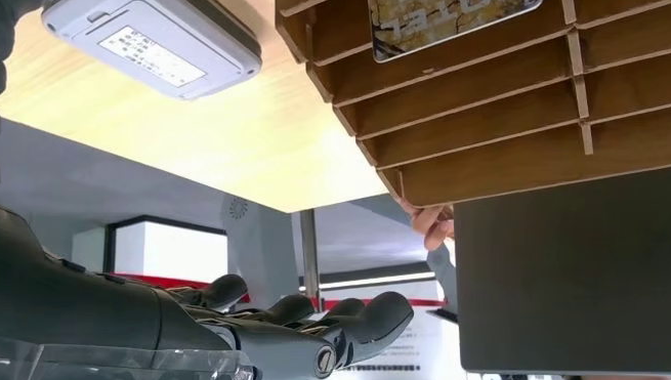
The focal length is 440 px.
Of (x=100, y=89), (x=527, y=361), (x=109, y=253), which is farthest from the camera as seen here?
(x=109, y=253)

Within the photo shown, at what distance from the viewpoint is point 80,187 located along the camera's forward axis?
268.0cm

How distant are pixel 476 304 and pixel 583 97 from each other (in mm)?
151

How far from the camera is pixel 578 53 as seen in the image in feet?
0.594

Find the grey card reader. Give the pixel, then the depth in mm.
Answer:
(152,26), 253 mm

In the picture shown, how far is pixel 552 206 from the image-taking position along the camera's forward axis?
0.981 ft

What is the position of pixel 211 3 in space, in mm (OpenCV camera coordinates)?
(-78, -116, 272)

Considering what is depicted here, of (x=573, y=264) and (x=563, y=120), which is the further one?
(x=573, y=264)

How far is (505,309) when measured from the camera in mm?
288

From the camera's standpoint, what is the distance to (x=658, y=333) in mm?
256

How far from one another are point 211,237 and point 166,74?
3911 millimetres

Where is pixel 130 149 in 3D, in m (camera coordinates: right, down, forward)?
(-0.232, -0.046, 0.482)

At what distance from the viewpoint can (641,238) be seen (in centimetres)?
27.7

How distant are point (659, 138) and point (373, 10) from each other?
152 mm

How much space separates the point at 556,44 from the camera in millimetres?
196

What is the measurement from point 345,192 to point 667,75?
529 mm

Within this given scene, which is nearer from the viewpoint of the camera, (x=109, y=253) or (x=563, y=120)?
(x=563, y=120)

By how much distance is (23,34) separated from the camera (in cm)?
29.0
